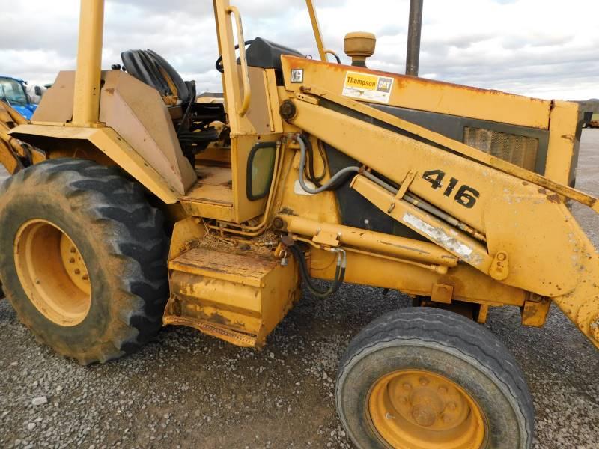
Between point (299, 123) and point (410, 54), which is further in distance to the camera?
point (410, 54)

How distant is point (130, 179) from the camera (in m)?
2.75

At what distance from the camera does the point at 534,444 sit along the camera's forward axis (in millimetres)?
2230

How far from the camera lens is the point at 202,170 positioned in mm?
3354

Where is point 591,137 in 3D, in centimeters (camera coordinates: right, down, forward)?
(2190, -653, 3188)

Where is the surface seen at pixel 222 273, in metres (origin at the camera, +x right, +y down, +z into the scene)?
(-0.42, 0.27, 2.35)

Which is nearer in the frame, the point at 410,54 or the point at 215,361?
the point at 215,361

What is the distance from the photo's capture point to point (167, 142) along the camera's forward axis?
8.62ft

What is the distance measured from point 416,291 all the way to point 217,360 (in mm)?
1369

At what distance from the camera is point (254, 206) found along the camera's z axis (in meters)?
2.50

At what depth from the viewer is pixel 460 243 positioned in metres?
2.10

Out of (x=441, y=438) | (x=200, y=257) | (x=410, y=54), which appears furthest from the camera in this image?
(x=410, y=54)

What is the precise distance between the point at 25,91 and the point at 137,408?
16.3 meters

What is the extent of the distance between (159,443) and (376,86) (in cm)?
223

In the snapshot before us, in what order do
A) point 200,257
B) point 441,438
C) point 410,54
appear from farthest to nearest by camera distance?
point 410,54 → point 200,257 → point 441,438

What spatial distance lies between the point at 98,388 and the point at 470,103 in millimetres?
2708

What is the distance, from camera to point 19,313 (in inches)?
111

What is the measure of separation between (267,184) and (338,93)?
0.66 meters

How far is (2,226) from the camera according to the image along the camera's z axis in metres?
2.70

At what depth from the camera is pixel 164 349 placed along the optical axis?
2908mm

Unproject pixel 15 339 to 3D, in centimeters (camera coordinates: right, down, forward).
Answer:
(-204, 83, 306)

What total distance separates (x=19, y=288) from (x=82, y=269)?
1.27 ft
